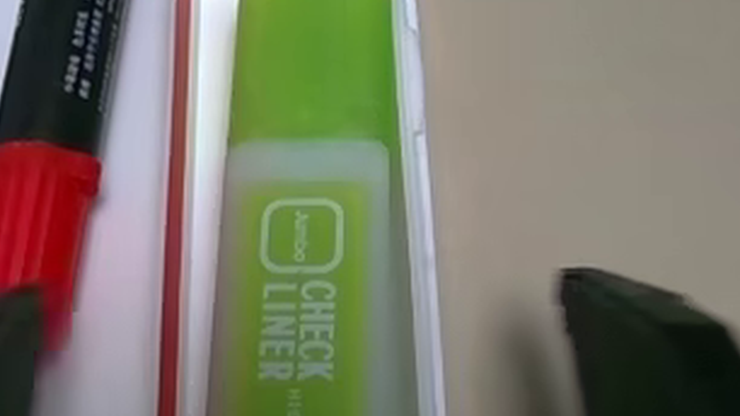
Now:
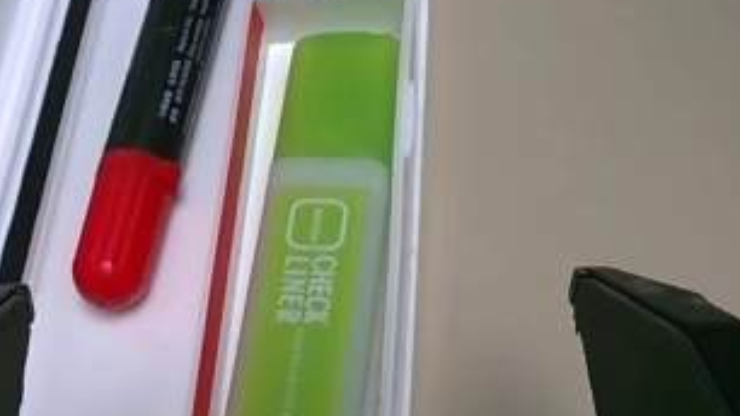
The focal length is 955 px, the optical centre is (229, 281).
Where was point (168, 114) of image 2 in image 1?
[76, 88]
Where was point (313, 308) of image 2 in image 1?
[309, 357]
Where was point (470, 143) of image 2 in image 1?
[483, 106]
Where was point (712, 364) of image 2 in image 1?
on the gripper
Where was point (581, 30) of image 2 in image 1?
out of view
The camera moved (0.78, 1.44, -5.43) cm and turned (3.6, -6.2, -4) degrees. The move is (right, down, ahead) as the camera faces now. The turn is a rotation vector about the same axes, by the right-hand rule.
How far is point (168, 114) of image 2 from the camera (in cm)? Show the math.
Same point in image 1: (76, 88)
Lens distortion: small
Without the rotation = (76, 88) rotated by (-3.6, 6.2, 4) degrees = (193, 145)
Disparity in y = 145 - 114 = 31 px
Pixels from centre = 145 - 281 = -136 px
Depth = (focal length × move down - pixels from centre × move ahead) / disparity = (955 × 1.44 - (-136) × (-5.43)) / 31 = (1375.2 - 738.48) / 31 = 636.72 / 31 = 20.5 cm
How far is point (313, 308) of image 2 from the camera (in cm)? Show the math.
Same point in image 1: (309, 357)
Lens distortion: small
Without the rotation = (309, 357) rotated by (-3.6, 6.2, 4) degrees = (408, 429)
Disparity in y = 429 - 308 = 121 px
Pixels from centre = 429 - 281 = 148 px
Depth = (focal length × move down - pixels from centre × move ahead) / disparity = (955 × 1.44 - 148 × (-5.43)) / 121 = (1375.2 - (-803.64)) / 121 = 2178.84 / 121 = 18.0 cm
